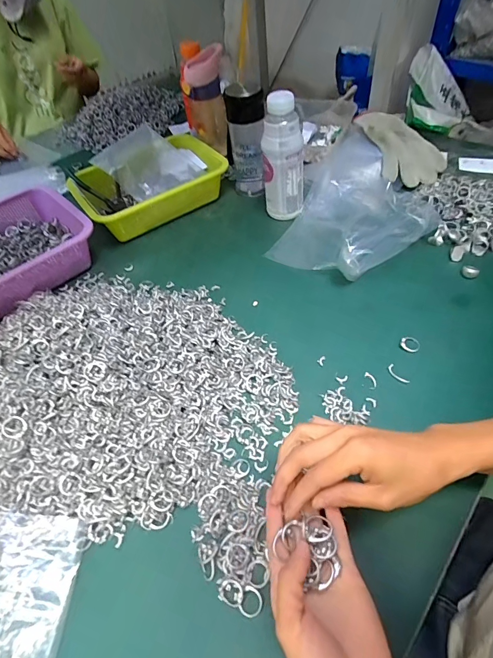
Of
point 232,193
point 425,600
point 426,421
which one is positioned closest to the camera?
point 425,600

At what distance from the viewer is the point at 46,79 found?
3.274 feet

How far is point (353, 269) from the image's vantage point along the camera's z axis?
54.2 centimetres

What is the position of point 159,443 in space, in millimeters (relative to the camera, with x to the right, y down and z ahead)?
(-93, 123, 400)

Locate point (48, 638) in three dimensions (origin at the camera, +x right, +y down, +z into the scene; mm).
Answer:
(-168, 263, 319)

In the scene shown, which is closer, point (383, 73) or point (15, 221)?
point (15, 221)

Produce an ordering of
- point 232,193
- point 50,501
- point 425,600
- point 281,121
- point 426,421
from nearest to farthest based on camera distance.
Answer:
point 425,600, point 50,501, point 426,421, point 281,121, point 232,193

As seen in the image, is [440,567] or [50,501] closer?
[440,567]

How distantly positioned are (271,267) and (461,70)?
1602 mm

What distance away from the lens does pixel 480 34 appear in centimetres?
140.9

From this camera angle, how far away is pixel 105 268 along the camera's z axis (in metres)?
0.629

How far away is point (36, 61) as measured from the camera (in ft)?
3.144

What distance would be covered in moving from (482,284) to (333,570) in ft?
1.448

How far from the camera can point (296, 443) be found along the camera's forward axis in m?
0.312

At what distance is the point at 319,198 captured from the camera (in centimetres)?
67.1

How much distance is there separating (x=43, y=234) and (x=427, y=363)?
64.1 cm

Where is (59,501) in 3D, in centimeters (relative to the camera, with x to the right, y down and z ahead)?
(-18.7, 17.3, 37.4)

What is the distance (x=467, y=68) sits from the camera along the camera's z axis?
1.503 metres

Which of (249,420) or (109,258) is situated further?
(109,258)

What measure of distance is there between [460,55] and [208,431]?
1.894m

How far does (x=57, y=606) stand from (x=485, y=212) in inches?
30.28

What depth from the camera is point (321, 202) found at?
0.666 metres

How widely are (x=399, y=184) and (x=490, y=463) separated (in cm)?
54.0
